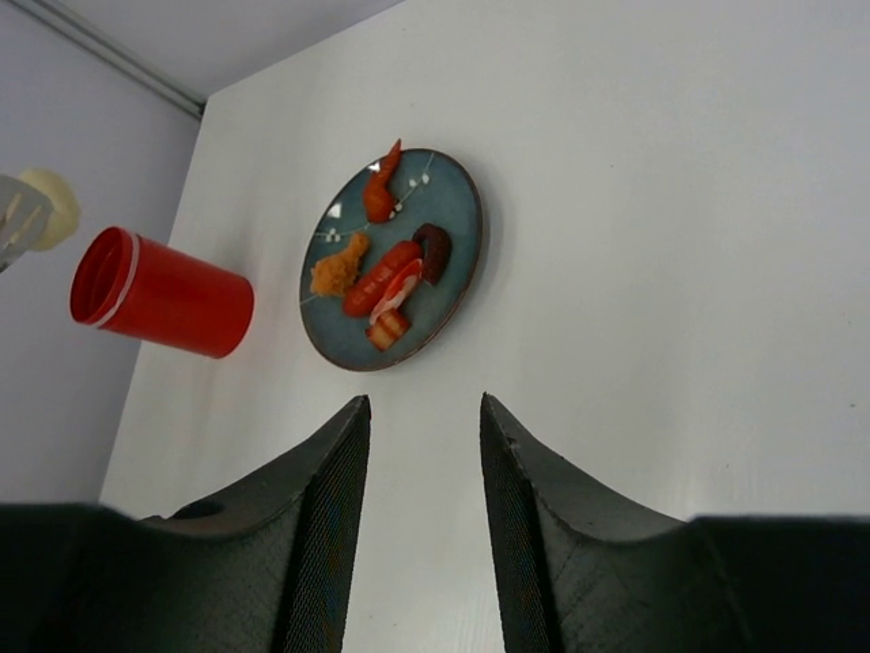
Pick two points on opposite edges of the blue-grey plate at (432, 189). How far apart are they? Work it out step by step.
Physical size ≈ 20.8 cm
Opposite edges: (338, 365), (443, 154)
Size in the image = √((443 − 338)² + (365 − 154)²) = 236 px
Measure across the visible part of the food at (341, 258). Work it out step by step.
Physical size ≈ 6.5 cm
Opposite edges: (323, 296), (353, 235)
Size in the image = √((353 − 323)² + (296 − 235)²) = 68 px
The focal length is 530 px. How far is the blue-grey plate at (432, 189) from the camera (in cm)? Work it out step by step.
Distance from the camera = focal length × physical size / size in the image = 530 × 20.8 / 236 = 46.7 cm
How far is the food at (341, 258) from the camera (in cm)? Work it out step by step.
Distance from the camera = focal length × physical size / size in the image = 530 × 6.5 / 68 = 50.7 cm
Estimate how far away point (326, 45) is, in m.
0.685
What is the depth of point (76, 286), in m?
0.557
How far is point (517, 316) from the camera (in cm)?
41.0
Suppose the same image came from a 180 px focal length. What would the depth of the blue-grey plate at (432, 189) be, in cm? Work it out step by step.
Distance from the camera = focal length × physical size / size in the image = 180 × 20.8 / 236 = 15.9 cm
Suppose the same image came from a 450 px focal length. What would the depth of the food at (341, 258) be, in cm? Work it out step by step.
Distance from the camera = focal length × physical size / size in the image = 450 × 6.5 / 68 = 43.0 cm
